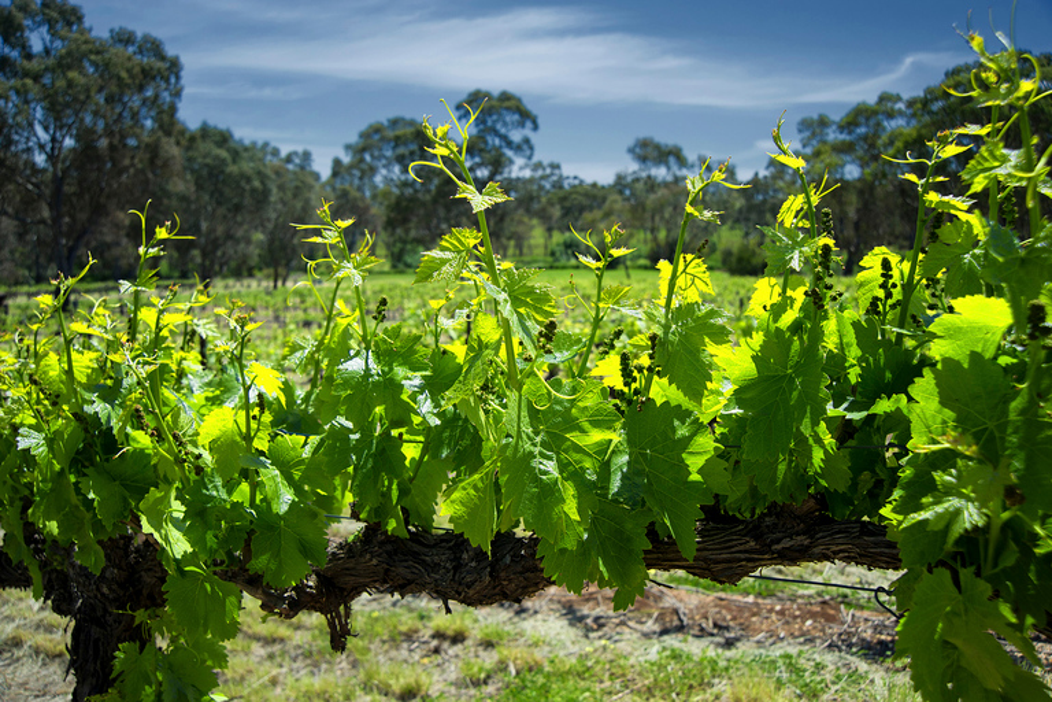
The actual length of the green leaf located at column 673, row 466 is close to 17.8 centimeters.
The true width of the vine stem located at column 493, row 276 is 0.9 centimeters.
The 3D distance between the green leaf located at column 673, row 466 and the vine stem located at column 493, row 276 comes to 29.6 centimeters.
